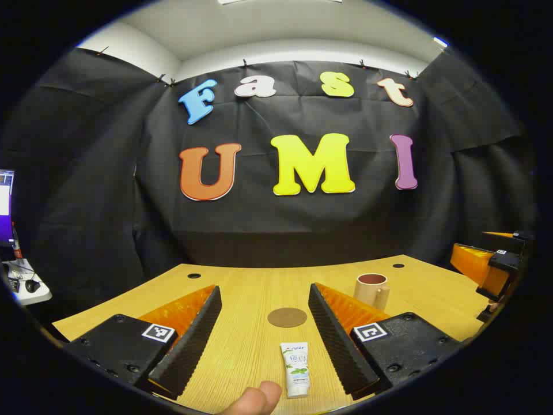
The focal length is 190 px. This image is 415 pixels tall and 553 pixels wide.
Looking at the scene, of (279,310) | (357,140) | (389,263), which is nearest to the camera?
(279,310)

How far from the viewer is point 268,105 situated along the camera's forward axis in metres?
0.769

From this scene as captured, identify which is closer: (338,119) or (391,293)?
(391,293)

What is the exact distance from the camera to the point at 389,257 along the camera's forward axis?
0.728 metres

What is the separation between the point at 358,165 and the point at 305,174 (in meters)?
0.254

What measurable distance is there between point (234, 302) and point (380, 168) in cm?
84.7

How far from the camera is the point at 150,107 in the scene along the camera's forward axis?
0.704 metres

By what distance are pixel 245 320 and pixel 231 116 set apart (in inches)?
36.09

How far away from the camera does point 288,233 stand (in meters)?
0.733

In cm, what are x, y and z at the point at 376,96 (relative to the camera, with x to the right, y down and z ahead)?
(60.3, -75.0, 78.2)

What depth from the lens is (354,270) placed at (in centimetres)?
63.4

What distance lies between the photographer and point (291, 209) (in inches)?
29.09

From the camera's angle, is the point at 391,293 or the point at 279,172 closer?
the point at 391,293

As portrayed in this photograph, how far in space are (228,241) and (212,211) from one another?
0.157 m

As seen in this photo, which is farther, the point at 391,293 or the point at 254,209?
the point at 254,209

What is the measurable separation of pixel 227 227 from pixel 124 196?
0.515 m

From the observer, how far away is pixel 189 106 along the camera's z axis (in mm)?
758

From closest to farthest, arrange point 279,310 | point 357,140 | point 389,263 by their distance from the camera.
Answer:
1. point 279,310
2. point 389,263
3. point 357,140

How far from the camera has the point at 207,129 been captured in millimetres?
763

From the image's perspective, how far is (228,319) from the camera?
1.142 feet

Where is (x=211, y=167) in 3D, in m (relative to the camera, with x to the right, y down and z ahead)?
(-0.283, -0.200, 0.750)

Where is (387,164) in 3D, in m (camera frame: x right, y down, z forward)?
(0.528, -0.234, 0.741)

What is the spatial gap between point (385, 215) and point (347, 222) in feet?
0.652
